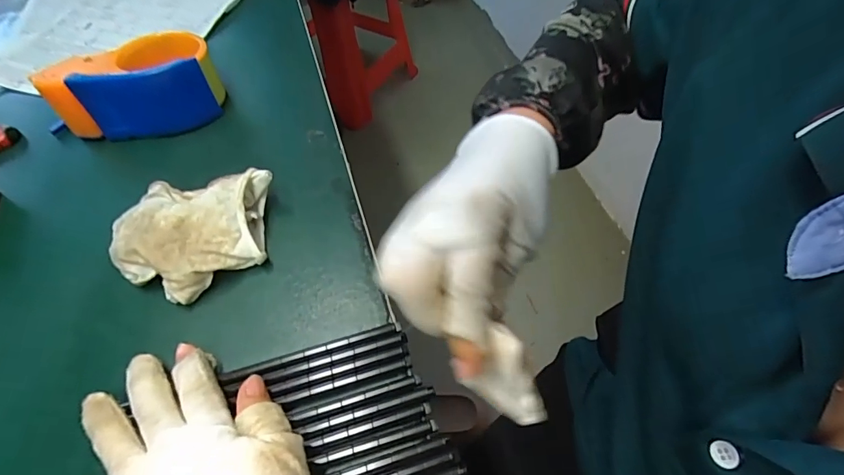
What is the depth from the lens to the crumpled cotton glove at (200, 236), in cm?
31.2
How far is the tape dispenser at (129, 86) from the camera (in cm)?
38.8
